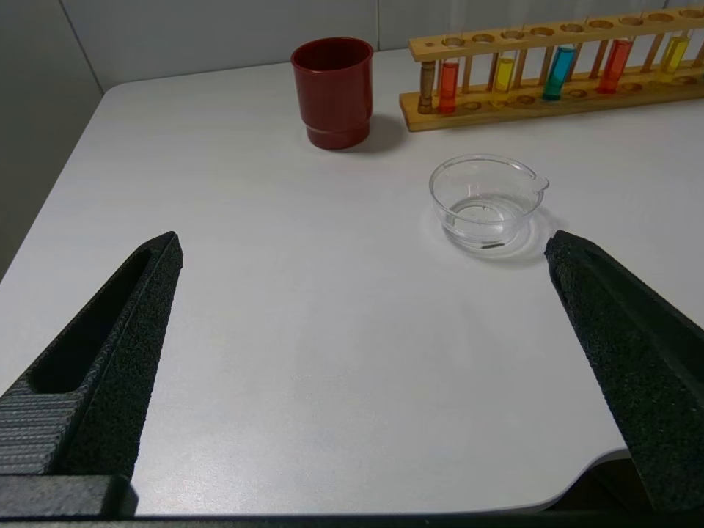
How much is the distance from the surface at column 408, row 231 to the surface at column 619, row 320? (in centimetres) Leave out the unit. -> 31.4
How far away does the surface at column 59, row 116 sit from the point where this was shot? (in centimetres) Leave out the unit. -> 70.0
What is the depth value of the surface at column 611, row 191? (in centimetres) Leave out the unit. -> 42.4
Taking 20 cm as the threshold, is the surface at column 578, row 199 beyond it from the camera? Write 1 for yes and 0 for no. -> 1
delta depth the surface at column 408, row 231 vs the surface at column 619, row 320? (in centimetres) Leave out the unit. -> 31.2
